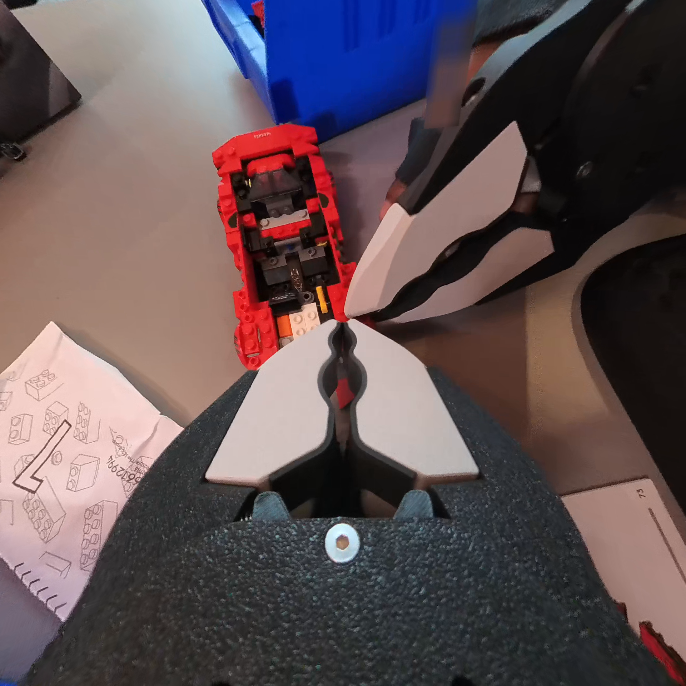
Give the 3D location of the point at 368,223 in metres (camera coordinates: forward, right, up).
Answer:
(0.193, 0.017, 0.080)

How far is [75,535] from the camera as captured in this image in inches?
5.54

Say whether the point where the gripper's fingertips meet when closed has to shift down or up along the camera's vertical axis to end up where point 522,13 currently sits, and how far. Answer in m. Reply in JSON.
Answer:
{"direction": "up", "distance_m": 0.094}

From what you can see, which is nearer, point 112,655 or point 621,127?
point 112,655

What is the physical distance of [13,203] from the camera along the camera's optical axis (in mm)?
227

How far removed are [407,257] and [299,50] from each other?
0.465 feet

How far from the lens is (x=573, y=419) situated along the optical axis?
0.470ft

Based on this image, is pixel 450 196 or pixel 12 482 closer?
pixel 450 196

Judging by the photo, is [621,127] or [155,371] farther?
[155,371]

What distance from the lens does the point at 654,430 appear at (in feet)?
0.43

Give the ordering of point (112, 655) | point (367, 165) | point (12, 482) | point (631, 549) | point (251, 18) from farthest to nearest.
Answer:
point (251, 18)
point (367, 165)
point (12, 482)
point (631, 549)
point (112, 655)

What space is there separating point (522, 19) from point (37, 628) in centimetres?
30.7

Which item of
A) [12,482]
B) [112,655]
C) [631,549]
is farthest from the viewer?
[12,482]

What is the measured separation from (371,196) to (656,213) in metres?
0.18

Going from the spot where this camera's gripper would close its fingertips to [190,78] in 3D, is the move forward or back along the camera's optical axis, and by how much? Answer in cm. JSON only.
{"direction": "forward", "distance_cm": 11.8}

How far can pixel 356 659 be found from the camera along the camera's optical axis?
0.04 meters

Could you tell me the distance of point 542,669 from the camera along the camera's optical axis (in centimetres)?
3.7

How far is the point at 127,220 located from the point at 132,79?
170 millimetres

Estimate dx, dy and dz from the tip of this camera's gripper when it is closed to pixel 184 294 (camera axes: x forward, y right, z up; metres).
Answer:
(0.042, -0.103, 0.023)

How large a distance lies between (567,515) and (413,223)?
9.4cm

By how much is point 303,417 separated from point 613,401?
0.16 metres

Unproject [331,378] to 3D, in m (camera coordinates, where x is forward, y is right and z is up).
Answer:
(0.104, -0.004, -0.013)

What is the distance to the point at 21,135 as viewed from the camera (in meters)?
0.25

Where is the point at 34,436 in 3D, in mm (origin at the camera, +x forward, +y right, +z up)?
(159, -171, -52)

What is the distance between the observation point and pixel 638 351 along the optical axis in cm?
13.8

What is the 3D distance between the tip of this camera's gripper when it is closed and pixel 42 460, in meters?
0.18

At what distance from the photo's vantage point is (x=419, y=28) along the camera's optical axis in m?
0.18
